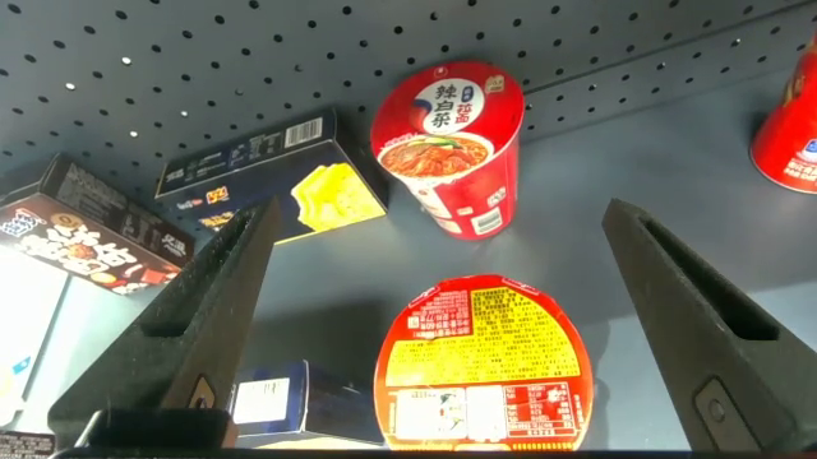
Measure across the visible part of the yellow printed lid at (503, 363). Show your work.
Real size ≈ 9.4 cm
Edge pixels: (377, 363), (590, 363)
Size in pixels = 590 - 377 = 213 px
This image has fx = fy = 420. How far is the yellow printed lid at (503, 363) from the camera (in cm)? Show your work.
Depth = focal length · real size / size in pixels = 420 · 9.4 / 213 = 18.5 cm
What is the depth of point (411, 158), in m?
0.260
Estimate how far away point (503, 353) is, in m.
0.184
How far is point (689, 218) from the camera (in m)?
0.291
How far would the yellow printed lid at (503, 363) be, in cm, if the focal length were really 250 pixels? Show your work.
Depth = focal length · real size / size in pixels = 250 · 9.4 / 213 = 11.0 cm
